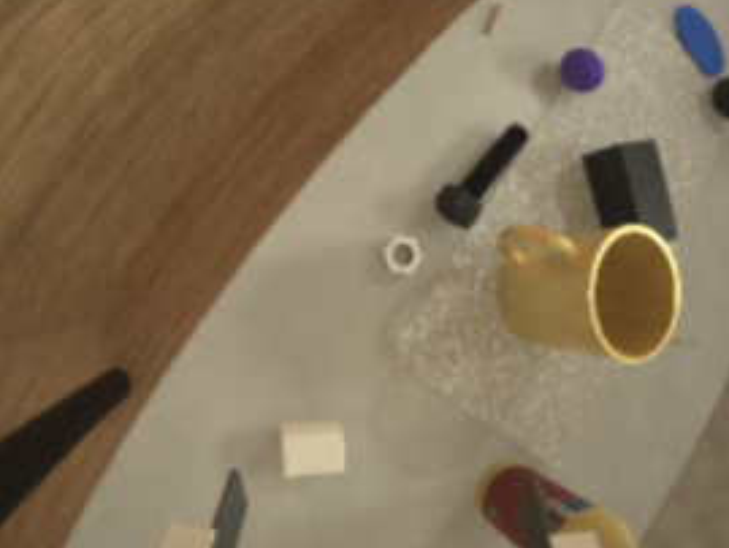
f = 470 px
What is the depth gap between the gripper fingertips and the box located at (630, 188), along the approach direction only?
Options: 121 cm | 26 cm | 44 cm | 73 cm
26 cm
Sideways, where's the mug located at (565, 291) compared to the fingertips?
Options: right: 11 cm | left: 11 cm
right: 11 cm
To center the gripper on the ball located at (581, 69), go left or right?
Options: right | left
right
